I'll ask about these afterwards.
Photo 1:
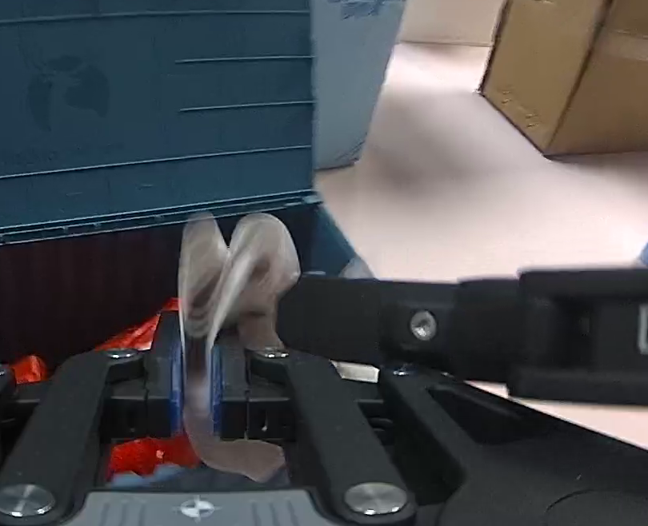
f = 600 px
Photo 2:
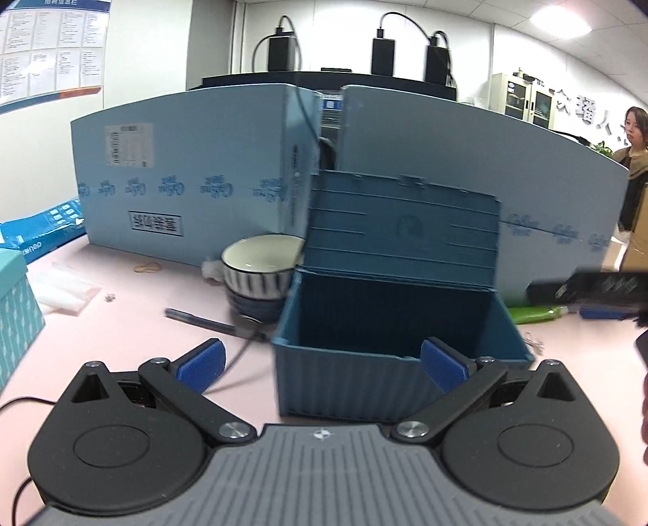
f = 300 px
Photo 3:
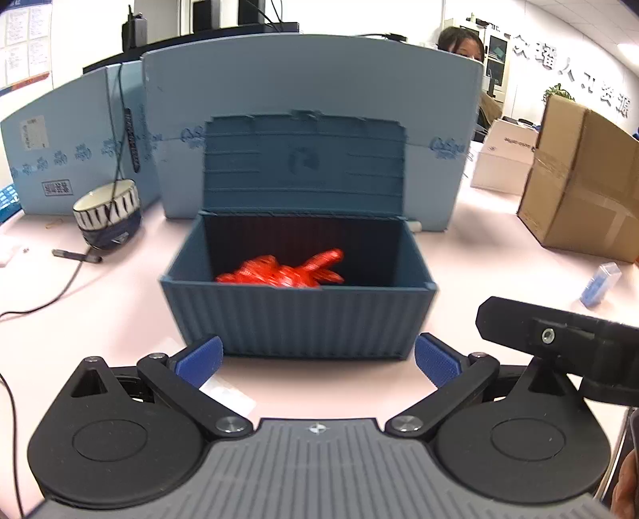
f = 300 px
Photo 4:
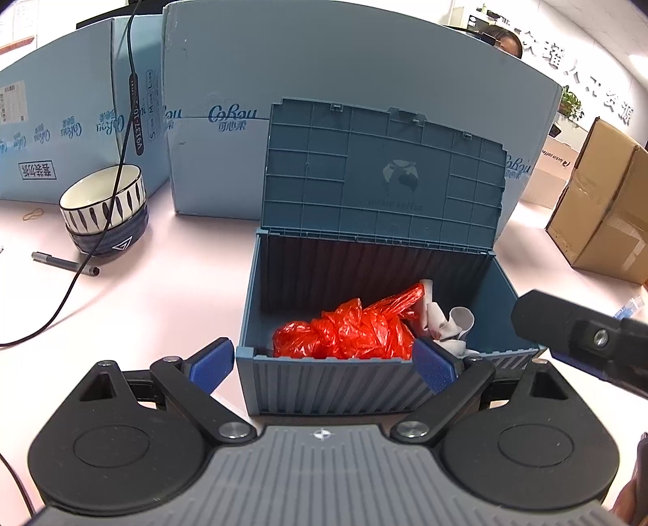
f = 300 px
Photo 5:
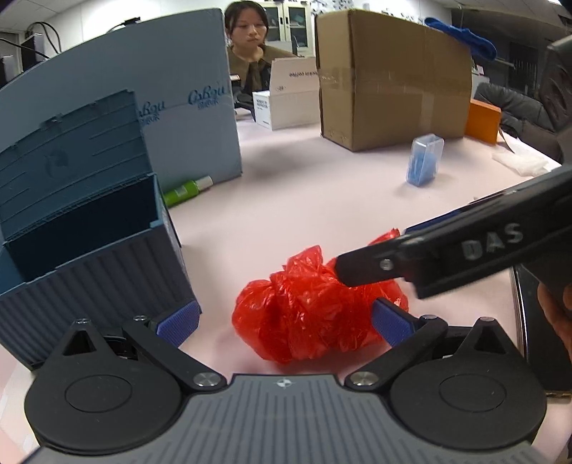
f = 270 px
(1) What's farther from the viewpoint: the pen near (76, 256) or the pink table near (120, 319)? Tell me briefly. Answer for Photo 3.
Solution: The pen is farther.
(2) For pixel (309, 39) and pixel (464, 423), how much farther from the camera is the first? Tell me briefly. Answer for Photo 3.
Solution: Around 23.3 centimeters deeper.
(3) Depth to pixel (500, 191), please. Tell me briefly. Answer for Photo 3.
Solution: It's 64.0 centimeters away.
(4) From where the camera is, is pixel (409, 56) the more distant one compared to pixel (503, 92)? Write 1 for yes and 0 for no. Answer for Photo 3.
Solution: 0
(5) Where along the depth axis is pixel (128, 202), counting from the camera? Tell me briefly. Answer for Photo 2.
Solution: Depth: 45.3 centimeters.
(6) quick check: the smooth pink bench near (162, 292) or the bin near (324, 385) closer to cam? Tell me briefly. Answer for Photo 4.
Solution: The bin is closer to the camera.
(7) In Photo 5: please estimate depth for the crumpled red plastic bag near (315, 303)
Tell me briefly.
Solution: Depth: 14.1 centimeters.
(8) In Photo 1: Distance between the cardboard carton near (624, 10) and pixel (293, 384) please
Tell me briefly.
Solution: Around 51.7 centimeters.
